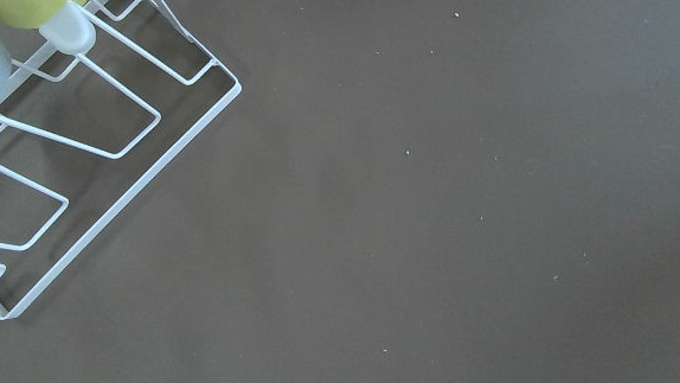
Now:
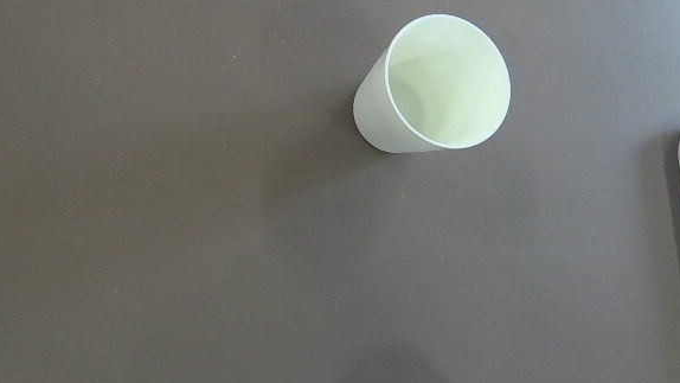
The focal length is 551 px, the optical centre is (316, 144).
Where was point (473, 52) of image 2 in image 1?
out of view
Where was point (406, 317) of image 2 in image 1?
out of view
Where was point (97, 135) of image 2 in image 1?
[668, 218]
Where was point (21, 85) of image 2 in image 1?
[594, 190]
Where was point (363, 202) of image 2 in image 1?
out of view
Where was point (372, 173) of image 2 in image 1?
out of view
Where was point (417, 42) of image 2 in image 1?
out of view
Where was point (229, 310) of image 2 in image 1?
out of view
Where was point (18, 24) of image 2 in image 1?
[571, 138]
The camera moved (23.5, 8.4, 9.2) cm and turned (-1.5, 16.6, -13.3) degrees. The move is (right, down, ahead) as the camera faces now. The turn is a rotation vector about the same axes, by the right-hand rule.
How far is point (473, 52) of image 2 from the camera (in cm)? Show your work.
In image 1: out of view, so can't triangulate
Depth ≈ 32.9 cm
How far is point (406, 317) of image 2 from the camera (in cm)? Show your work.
In image 1: out of view, so can't triangulate
Depth ≈ 36.0 cm
